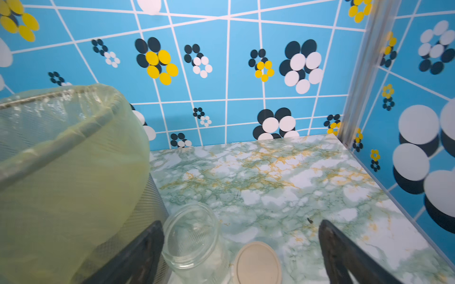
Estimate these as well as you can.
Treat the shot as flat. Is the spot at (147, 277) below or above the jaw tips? Below.
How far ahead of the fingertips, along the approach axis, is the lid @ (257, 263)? Roughly 9.3 cm.
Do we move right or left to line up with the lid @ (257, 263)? Right.
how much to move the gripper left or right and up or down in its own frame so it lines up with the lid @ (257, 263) Right 3.4 cm, down 21.2 cm.
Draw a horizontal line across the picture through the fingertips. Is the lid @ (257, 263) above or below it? Below.
